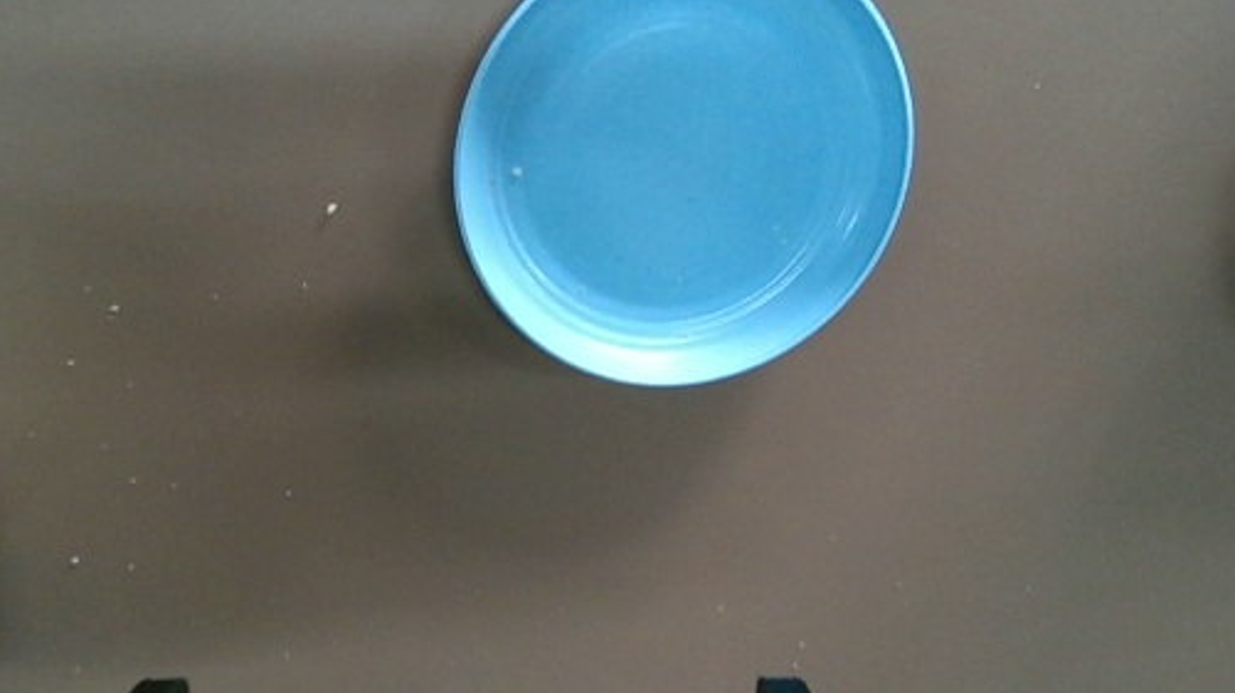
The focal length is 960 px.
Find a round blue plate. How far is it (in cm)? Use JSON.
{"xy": [686, 154], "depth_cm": 41.8}
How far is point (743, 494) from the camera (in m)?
0.51
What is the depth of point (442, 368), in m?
0.45
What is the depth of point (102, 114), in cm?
37.9
